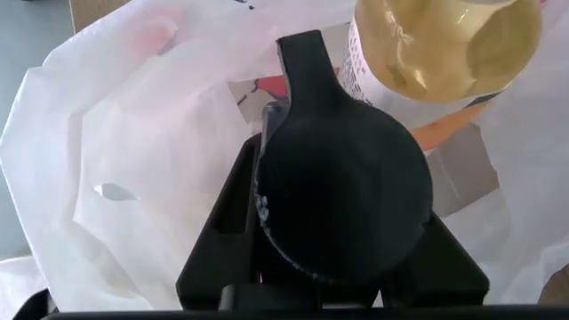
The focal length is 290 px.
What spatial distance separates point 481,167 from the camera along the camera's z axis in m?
0.203

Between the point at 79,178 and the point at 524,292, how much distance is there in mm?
213

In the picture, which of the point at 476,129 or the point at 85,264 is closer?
the point at 85,264

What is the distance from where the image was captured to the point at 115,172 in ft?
0.416

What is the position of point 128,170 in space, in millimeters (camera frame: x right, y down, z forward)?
(-70, 5, 132)

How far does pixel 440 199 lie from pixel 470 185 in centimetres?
2.2

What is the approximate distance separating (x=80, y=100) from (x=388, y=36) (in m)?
0.114

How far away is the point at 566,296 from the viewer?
192 millimetres

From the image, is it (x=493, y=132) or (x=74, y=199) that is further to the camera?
(x=493, y=132)

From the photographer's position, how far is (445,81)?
9.6 cm

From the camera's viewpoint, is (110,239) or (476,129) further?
(476,129)

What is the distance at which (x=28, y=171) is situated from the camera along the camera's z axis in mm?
100

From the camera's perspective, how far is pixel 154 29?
0.104 metres

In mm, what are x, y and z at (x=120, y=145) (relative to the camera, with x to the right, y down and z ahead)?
(-71, -6, 127)

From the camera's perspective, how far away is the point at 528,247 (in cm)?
15.6

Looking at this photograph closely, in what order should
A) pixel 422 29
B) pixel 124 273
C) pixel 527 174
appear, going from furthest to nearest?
1. pixel 527 174
2. pixel 124 273
3. pixel 422 29

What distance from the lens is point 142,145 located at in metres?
0.136

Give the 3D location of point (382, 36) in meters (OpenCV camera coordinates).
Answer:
(0.036, -0.044, 0.104)

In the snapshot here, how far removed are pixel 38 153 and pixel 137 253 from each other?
54 millimetres

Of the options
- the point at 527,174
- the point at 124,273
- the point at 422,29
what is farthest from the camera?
the point at 527,174

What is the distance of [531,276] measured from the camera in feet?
0.484

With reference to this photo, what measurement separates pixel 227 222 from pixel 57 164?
2.87 inches

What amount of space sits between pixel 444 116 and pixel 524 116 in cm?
11.3
